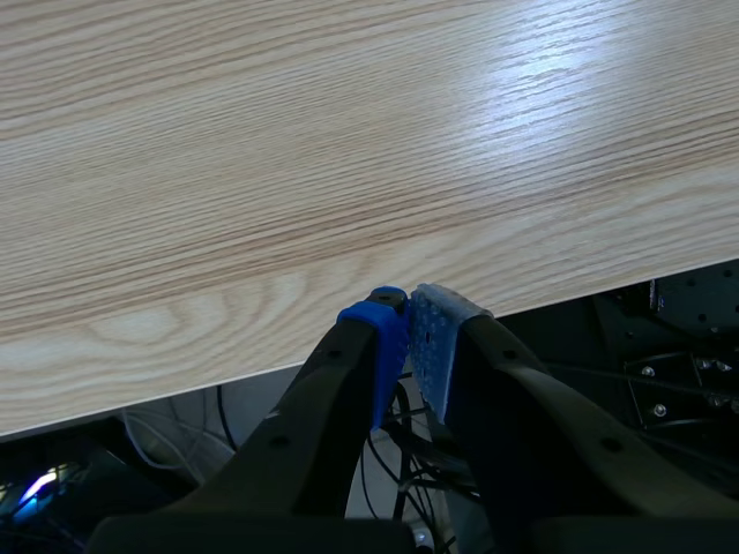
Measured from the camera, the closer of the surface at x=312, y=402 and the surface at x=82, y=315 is the surface at x=312, y=402.
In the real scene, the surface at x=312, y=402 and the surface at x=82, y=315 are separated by 14.9cm, point to point.
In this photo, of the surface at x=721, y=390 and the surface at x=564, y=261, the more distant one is the surface at x=721, y=390.
